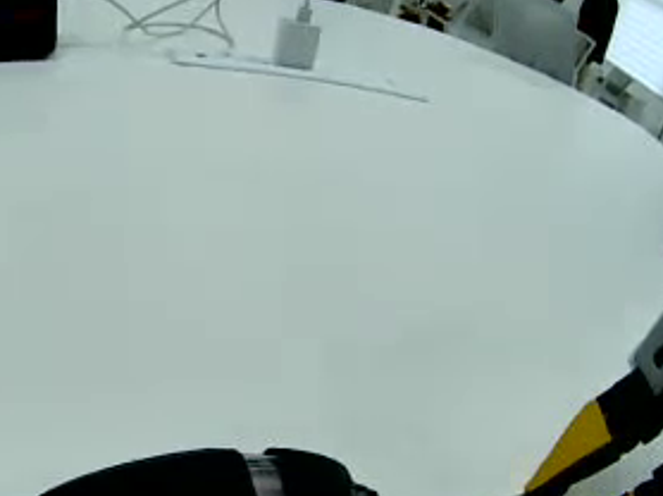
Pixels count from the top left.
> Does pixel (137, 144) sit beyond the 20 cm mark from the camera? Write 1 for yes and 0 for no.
1
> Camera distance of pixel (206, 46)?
Maybe 51.2 cm.
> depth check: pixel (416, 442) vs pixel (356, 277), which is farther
My answer is pixel (356, 277).
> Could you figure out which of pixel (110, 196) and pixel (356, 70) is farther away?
Pixel (356, 70), it's more distant.
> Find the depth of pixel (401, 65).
Depth: 71.1 cm.
